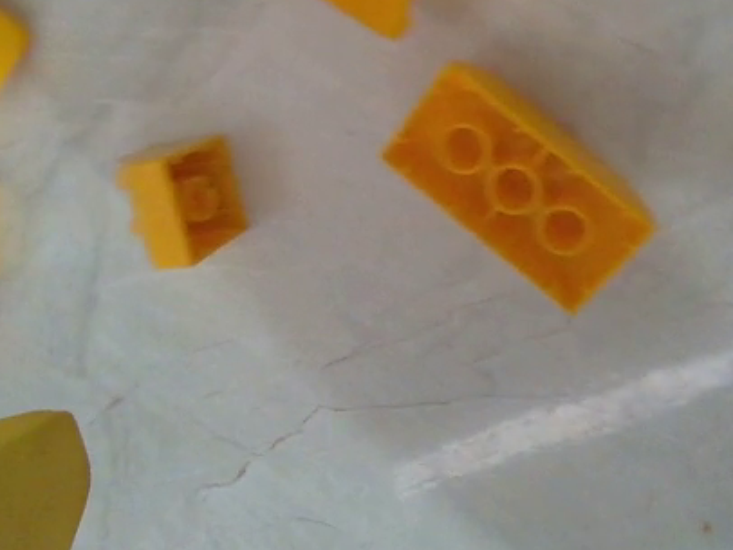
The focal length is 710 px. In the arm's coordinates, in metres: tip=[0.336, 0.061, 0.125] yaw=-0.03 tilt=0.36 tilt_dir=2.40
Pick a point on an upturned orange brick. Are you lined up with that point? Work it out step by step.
Upturned orange brick: pixel (519, 184)
Where the gripper would land: (533, 237)
Offset right in the picture ≈ -0.004 m
Offset up in the picture ≈ 0.013 m
Picture right, in the arm's axes = (cos(yaw), sin(yaw)) = (cos(-0.03), sin(-0.03)) = (1.000, -0.030)
Picture up, in the arm's axes = (-sin(yaw), cos(yaw)) = (0.030, 1.000)
Move = offset right * picture right + offset up * picture up = -0.004 * (1.000, -0.030) + 0.013 * (0.030, 1.000) = (-0.004, 0.013) m
Goal = tip + move = (0.336, 0.061) + (-0.004, 0.013) = (0.332, 0.074) m
Length of the move = sqrt((-0.004)^2 + 0.013^2) = 0.014 m
Lined up (within 0.02 m)? 0.014 < 0.02, so yes
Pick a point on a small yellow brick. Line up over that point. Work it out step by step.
Small yellow brick: pixel (185, 202)
Where the gripper would land: (533, 237)
Offset right in the picture ≈ -0.099 m
Offset up in the picture ≈ 0.003 m
Picture right, in the arm's axes = (cos(yaw), sin(yaw)) = (cos(-0.03), sin(-0.03)) = (1.000, -0.030)
Picture up, in the arm's axes = (-sin(yaw), cos(yaw)) = (0.030, 1.000)
Move = offset right * picture right + offset up * picture up = -0.099 * (1.000, -0.030) + 0.003 * (0.030, 1.000) = (-0.099, 0.006) m
Goal = tip + move = (0.336, 0.061) + (-0.099, 0.006) = (0.237, 0.067) m
Length of the move = sqrt((-0.099)^2 + 0.006^2) = 0.099 m
Lined up to begin with (within 0.02 m)? 0.099 >= 0.02, so no
